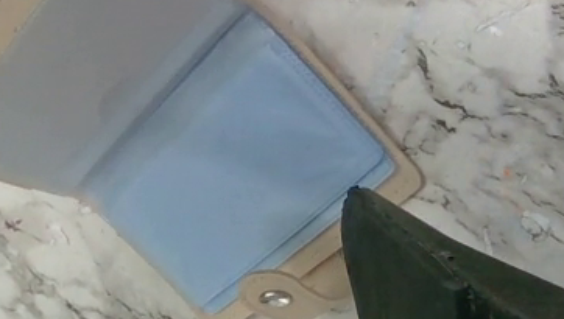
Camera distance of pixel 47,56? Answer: 19.2 cm.
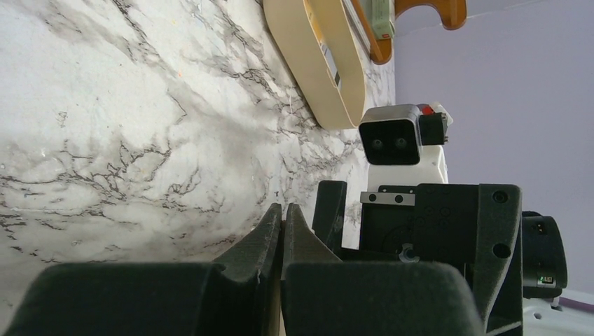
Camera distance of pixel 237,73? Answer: 23.7 cm.
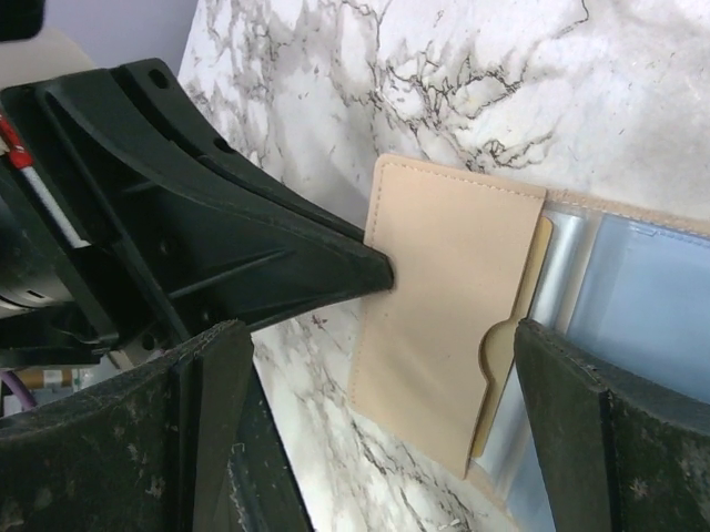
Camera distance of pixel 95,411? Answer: 8.2 cm.
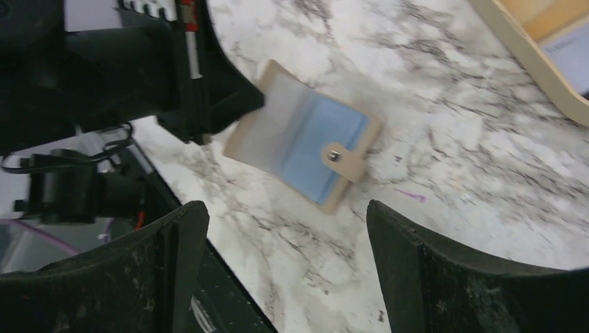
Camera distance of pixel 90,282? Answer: 6.5 cm.
